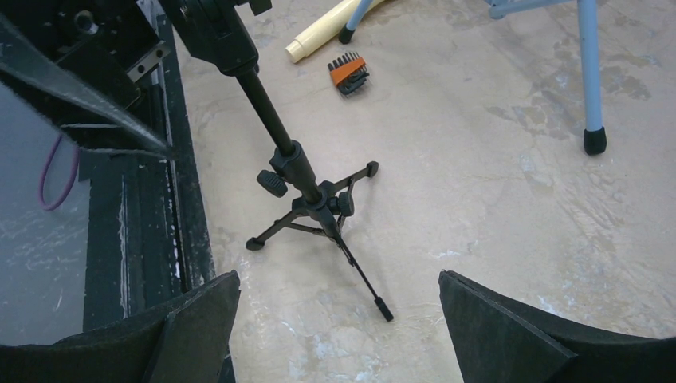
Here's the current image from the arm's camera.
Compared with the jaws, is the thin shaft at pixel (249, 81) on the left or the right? Left.
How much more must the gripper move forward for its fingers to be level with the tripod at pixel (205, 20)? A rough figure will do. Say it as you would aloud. Eighty-six millimetres.
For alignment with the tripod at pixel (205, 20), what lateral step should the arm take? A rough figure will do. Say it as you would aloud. Left sixty millimetres.
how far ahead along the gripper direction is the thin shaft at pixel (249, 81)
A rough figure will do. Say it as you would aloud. Ninety-four millimetres.
